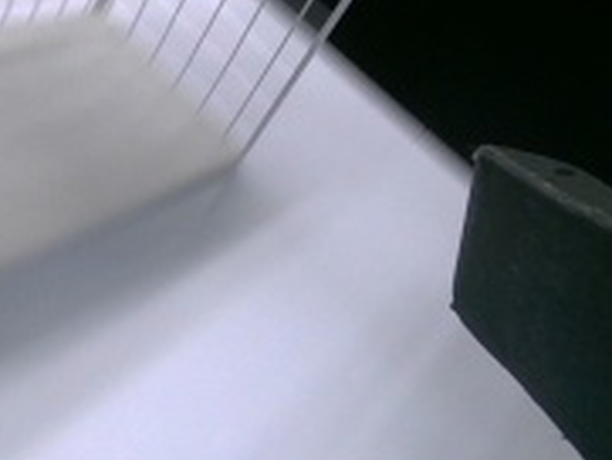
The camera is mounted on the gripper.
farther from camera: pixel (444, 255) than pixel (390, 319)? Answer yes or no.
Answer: Yes
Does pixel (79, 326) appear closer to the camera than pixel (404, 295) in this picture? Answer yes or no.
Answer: Yes
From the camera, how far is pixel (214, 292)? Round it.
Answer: 40 centimetres
